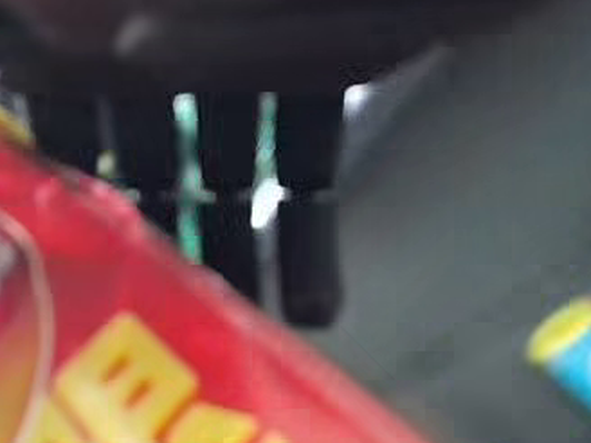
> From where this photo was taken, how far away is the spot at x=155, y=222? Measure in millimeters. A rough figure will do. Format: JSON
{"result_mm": 112}
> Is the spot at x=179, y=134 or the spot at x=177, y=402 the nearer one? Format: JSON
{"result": "spot at x=177, y=402"}
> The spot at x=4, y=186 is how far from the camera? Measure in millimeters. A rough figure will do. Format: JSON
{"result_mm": 76}
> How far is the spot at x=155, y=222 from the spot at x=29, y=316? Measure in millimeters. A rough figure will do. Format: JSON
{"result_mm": 45}
